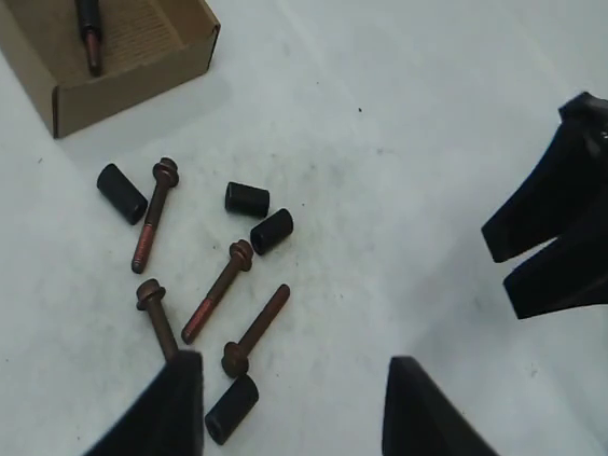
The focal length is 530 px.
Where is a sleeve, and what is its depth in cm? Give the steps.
Pixel: (231, 408)
Endpoints: (210, 435), (253, 382)
Size in the image = √((253 - 210)² + (435 - 382)²) = 68 px
Physical size ≈ 3.4 cm
Distance from the camera = focal length × physical size / size in the image = 530 × 3.4 / 68 = 26.5 cm
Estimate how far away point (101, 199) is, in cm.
31.5
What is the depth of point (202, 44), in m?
0.34
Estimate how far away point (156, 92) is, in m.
0.35
